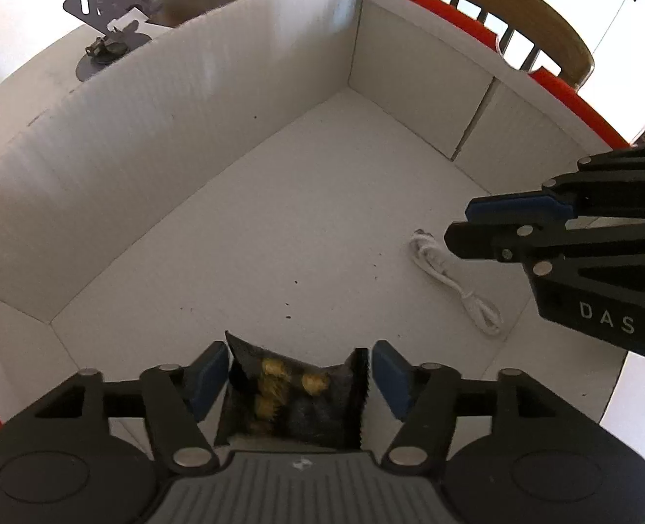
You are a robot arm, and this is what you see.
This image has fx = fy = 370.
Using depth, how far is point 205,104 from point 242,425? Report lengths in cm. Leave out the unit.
15.5
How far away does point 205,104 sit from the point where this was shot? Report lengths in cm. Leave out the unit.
17.0
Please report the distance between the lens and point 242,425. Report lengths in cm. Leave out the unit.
14.1
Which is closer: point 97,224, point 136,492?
point 136,492
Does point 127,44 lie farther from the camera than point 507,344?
Yes.
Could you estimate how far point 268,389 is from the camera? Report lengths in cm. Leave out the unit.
14.5
